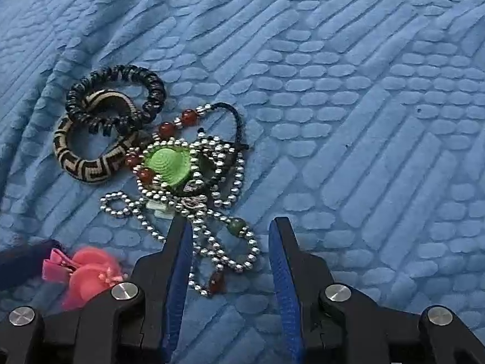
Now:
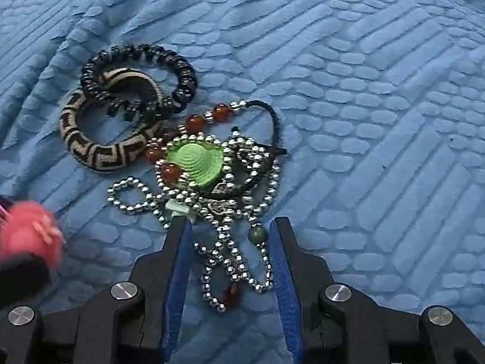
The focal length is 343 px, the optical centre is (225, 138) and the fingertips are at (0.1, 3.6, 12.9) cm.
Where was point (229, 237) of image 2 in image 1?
[205, 228]
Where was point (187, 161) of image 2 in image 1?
[159, 164]
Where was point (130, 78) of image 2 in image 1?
[108, 98]
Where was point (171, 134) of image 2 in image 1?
[146, 142]
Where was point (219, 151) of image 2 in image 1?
[187, 152]
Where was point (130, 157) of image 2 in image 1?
[113, 167]
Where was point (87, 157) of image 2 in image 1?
[77, 172]
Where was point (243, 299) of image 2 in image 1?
[225, 284]
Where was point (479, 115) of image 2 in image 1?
[449, 81]
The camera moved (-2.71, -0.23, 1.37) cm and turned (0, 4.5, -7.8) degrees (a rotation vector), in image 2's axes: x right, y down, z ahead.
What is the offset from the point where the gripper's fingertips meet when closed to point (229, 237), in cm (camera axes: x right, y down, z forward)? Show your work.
Match in image 1: (205, 228)
Lens distortion: small
Without the rotation = (205, 228) rotated by (0, -4.5, 7.8) degrees = (166, 223)
Disparity in x = 166 - 229 = -63 px
Pixels from centre = 166 - 225 = -59 px
Depth = (focal length * move right - pixels from centre * move ahead) / disparity = (343 * (-2.71) - (-59) * 1.37) / (-63) = (-929.53 - (-80.83)) / (-63) = -848.7 / (-63) = 13.5 cm
Right of the camera = (x - centre x) * depth / focal length = (229 - 225) * 13.5 / 343 = 0.2 cm
Down from the camera = (y - centre y) * depth / focal length = (237 - 138) * 13.5 / 343 = 3.9 cm
From the fingertips = (right, down, depth) - fingertips = (0.2, 3.9, 13.5) - (0.1, 3.6, 12.9) = (0.1, 0.3, 0.6) cm
Would closing now pinch that exact spot? yes
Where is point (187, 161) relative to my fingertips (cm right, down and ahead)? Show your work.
Match in image 1: (159, 164)
Lens distortion: small
Without the rotation = (159, 164) rotated by (0, -4.5, 7.8) degrees = (128, 153)
Disparity in x = 128 - 187 = -59 px
Pixels from centre = 128 - 225 = -97 px
Depth = (focal length * move right - pixels from centre * move ahead) / disparity = (343 * (-2.71) - (-97) * 1.37) / (-59) = (-929.53 - (-132.89)) / (-59) = -796.64 / (-59) = 13.5 cm
Right of the camera = (x - centre x) * depth / focal length = (187 - 225) * 13.5 / 343 = -1.5 cm
Down from the camera = (y - centre y) * depth / focal length = (161 - 138) * 13.5 / 343 = 0.9 cm
From the fingertips = (right, down, depth) - fingertips = (-1.5, 0.9, 13.5) - (0.1, 3.6, 12.9) = (-1.6, -2.7, 0.6) cm
Would closing now pinch that exact spot? no
